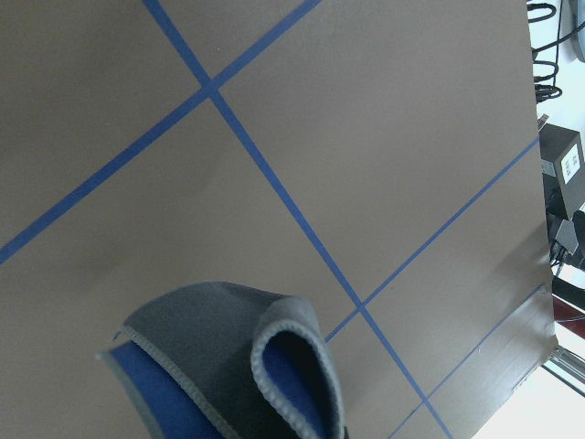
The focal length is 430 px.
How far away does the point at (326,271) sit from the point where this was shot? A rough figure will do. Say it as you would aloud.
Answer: fifty-six centimetres
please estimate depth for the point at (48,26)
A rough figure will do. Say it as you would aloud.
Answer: twenty-nine centimetres
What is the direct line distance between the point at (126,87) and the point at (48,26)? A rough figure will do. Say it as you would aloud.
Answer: six centimetres
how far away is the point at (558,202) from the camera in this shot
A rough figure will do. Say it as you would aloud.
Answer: ninety centimetres
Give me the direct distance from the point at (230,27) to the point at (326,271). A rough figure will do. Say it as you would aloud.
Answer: thirty-two centimetres
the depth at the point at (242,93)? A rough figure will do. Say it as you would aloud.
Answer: thirty-nine centimetres
